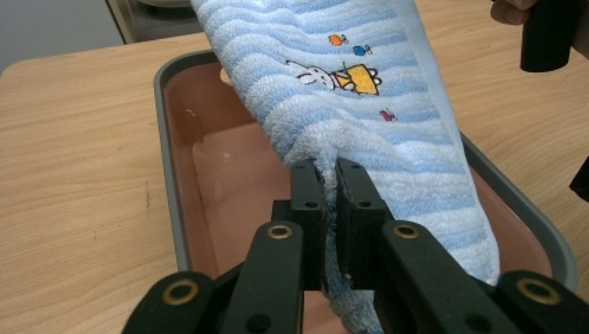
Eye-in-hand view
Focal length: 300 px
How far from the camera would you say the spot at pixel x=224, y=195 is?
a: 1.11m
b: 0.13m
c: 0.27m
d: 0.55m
c
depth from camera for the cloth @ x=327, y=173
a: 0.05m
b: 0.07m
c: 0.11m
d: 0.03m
c
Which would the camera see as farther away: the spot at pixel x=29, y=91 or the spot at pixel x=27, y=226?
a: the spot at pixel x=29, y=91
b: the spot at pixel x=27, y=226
a
